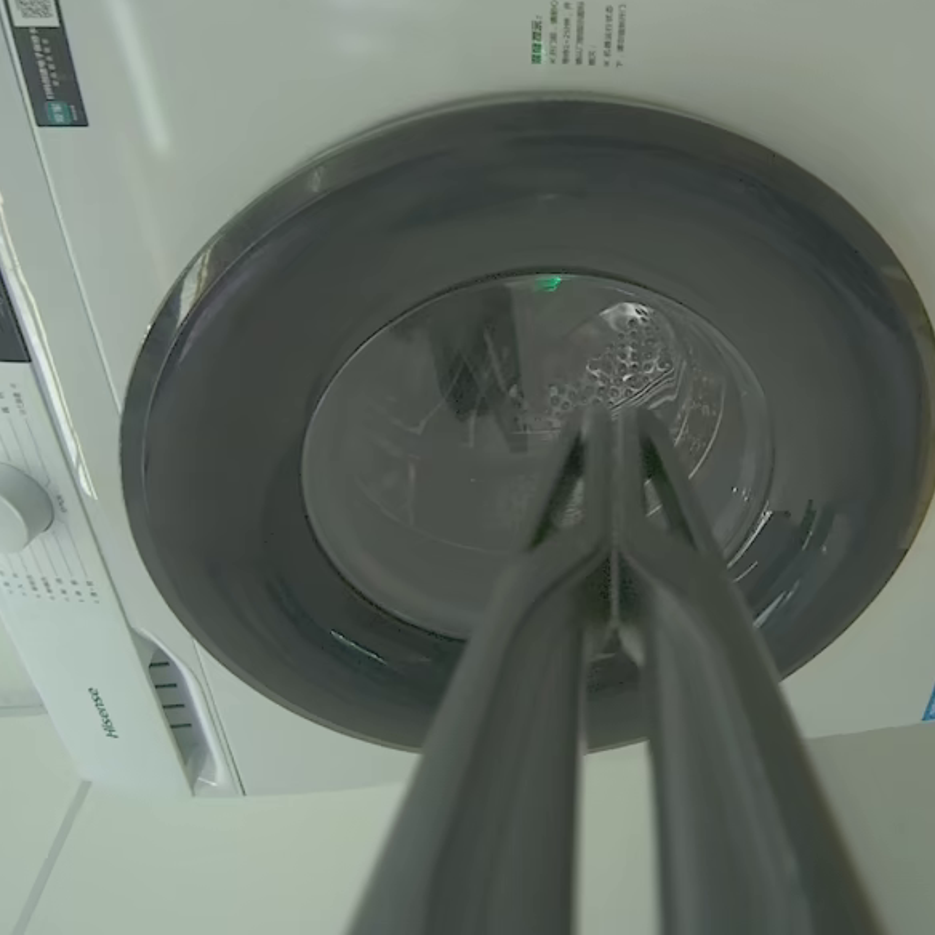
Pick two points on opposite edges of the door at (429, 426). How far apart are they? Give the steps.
Real size: about 42.6 cm
Edge pixels: (124, 487), (930, 328)
Size in pixels = sqrt((930 - 124)^2 + (487 - 328)^2) = 822 px
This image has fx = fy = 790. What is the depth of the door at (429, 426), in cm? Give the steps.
Distance = focal length * real size / size in pixels = 790 * 42.6 / 822 = 40.9 cm
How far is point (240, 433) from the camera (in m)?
0.41
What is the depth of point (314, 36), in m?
0.34
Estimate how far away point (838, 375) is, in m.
0.43
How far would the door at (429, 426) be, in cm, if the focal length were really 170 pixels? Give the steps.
Distance = focal length * real size / size in pixels = 170 * 42.6 / 822 = 8.8 cm
